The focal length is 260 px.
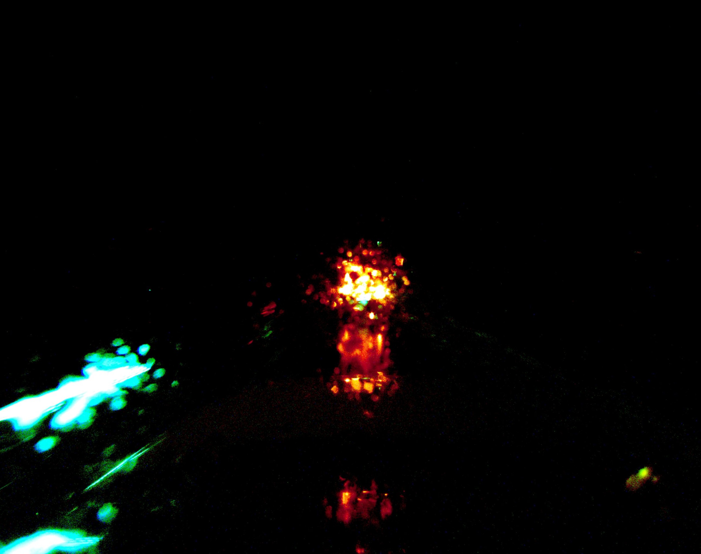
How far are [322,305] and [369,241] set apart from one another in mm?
48062

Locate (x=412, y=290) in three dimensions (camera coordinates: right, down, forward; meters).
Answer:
(3.82, 0.98, 17.57)

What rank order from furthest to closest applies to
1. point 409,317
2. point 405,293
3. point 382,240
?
point 382,240 → point 405,293 → point 409,317

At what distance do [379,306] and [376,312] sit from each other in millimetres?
338

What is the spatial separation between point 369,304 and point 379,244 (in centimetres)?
5129

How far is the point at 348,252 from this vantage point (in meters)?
62.5

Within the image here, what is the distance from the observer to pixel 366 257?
61.6 m

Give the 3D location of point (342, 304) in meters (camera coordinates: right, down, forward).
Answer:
(-0.54, 1.16, 10.73)

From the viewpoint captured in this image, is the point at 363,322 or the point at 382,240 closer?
the point at 363,322

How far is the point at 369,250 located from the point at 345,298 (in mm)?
51219

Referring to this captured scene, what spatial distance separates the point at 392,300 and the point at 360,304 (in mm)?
4953

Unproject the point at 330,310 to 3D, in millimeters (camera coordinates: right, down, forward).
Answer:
(-1120, 1587, 11944)

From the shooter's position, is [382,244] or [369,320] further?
[382,244]

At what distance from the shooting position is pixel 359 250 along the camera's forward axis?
61914 mm

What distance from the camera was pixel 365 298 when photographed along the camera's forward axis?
10658 mm

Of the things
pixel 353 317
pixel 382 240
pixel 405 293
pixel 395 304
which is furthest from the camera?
pixel 382 240

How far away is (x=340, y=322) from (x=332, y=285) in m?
39.0

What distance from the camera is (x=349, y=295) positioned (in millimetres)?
10740

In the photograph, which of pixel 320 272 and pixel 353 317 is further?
pixel 320 272

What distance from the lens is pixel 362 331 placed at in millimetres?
10541

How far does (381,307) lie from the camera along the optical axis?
10865 millimetres

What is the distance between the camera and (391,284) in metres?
38.3

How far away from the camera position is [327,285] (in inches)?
1870
